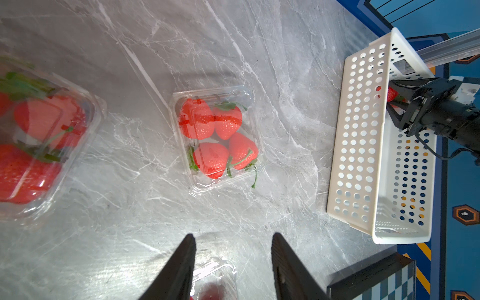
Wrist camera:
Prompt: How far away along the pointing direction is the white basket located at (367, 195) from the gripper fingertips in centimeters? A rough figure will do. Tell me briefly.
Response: Around 15 cm forward.

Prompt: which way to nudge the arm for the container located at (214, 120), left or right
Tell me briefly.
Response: The container located at (214, 120)? left.

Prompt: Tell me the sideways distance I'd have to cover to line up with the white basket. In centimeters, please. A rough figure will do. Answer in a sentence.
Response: It comes to 21 cm right.

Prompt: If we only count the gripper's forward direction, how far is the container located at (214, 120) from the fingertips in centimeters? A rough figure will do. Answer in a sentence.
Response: That'd be 12 cm.

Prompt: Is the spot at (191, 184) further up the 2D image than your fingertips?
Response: Yes.

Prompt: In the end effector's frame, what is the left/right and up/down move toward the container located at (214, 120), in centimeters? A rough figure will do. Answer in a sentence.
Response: In the end effector's frame, pointing the fingers straight at the container located at (214, 120) calls for a shift of 2 cm left and 3 cm up.

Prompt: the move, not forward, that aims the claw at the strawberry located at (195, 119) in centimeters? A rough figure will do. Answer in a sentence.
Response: The move is 4 cm left and 3 cm up.

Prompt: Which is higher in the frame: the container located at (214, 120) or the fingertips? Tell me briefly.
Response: The container located at (214, 120) is higher in the frame.

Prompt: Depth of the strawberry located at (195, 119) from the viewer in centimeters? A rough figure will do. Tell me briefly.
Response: About 17 cm from the camera.

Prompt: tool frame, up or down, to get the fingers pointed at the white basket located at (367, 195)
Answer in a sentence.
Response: In the tool frame, the vertical direction toward the white basket located at (367, 195) is down.

